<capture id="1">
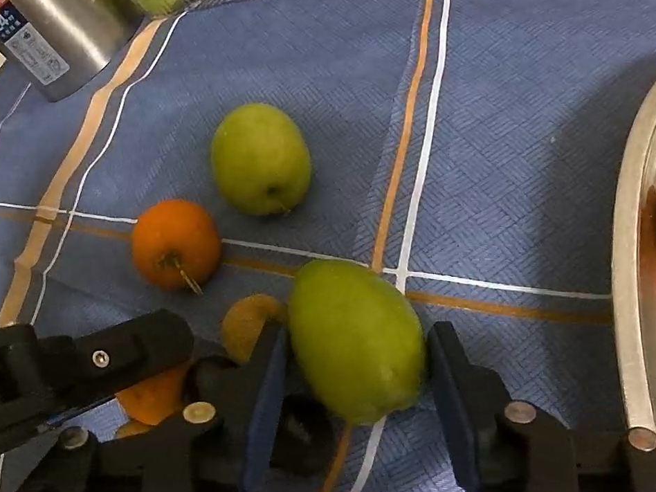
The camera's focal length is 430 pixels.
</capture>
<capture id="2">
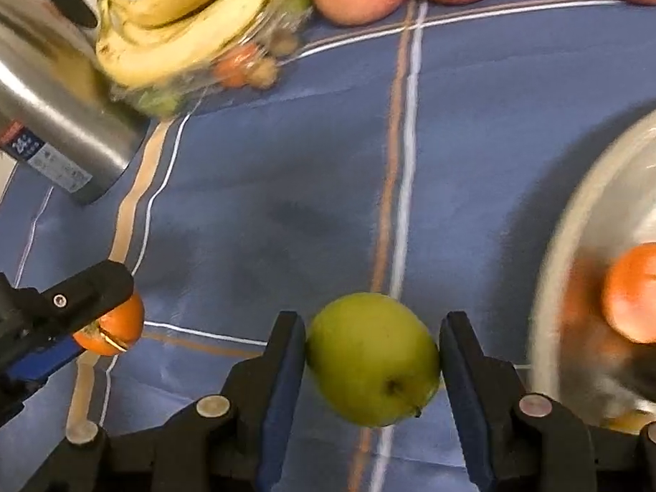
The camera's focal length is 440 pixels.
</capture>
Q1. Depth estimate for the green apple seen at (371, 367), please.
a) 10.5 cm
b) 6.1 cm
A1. a

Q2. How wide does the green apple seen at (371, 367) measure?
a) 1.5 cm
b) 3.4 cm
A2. b

